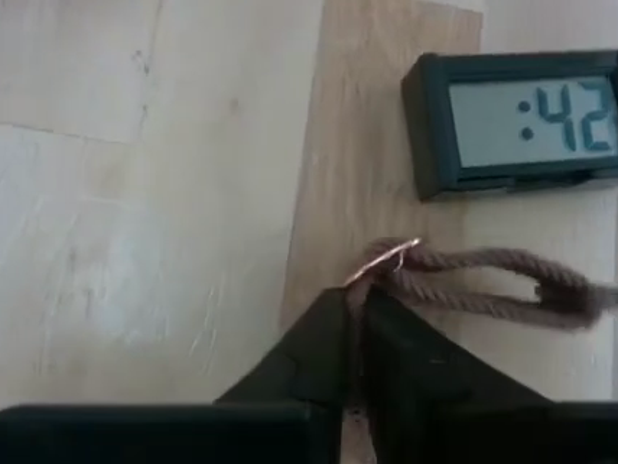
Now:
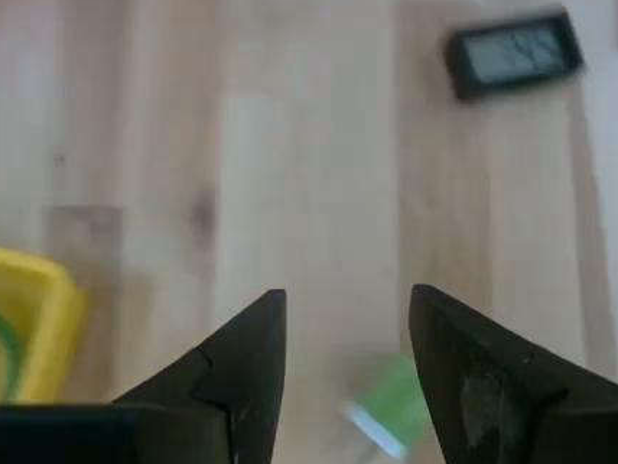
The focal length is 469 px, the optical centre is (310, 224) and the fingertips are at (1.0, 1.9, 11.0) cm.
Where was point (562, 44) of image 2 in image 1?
out of view
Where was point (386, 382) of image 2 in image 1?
out of view
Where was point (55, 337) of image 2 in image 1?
out of view
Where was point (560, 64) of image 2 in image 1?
out of view
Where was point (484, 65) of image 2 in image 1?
[474, 132]
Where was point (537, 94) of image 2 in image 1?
[570, 201]
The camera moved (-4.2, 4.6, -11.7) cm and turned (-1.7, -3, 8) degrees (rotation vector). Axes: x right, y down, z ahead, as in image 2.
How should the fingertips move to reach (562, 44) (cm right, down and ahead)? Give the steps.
Same point in image 1: out of view, so can't triangulate
Depth ≈ 23.2 cm
Right of the camera ≈ 12.6 cm
Down from the camera ≈ -9.0 cm
From the fingertips = (right, down, depth) − fingertips = (12.6, -9.0, 23.2) − (1.0, 1.9, 11.0) = (11.6, -10.9, 12.2) cm
Would the fingertips close on that exact spot? no
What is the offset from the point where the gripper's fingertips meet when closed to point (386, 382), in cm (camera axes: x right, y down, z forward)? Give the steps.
Same point in image 1: out of view, so can't triangulate
Depth ≈ 19.5 cm
Right of the camera = (x − centre x) × depth ÷ focal length = (386 − 310) × 19.5 ÷ 469 = 3.2 cm
Down from the camera = (y − centre y) × depth ÷ focal length = (382 − 224) × 19.5 ÷ 469 = 6.6 cm
From the fingertips = (right, down, depth) − fingertips = (3.2, 6.6, 19.5) − (1.0, 1.9, 11.0) = (2.2, 4.7, 8.5) cm
Would the fingertips close on that exact spot? no
